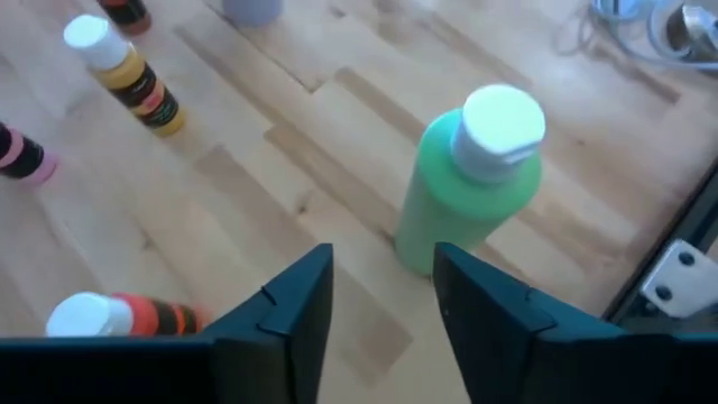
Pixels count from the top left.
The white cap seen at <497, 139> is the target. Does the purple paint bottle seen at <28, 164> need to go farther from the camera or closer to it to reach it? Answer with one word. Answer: closer
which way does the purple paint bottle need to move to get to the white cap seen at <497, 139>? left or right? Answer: right
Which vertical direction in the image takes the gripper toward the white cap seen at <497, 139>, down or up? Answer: up
